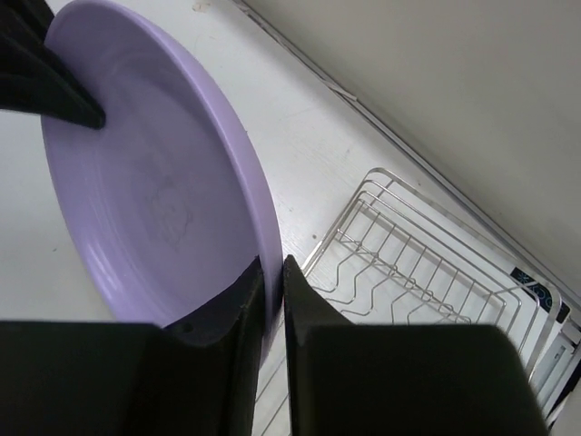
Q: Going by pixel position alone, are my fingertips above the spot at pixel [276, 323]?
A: yes
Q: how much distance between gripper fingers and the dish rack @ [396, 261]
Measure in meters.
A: 0.444 meters
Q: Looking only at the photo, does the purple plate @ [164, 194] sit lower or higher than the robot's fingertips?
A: higher
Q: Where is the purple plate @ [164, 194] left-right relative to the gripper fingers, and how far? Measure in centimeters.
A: left 6.5 centimeters
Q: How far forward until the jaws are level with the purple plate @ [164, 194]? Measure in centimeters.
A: 5.6 centimeters
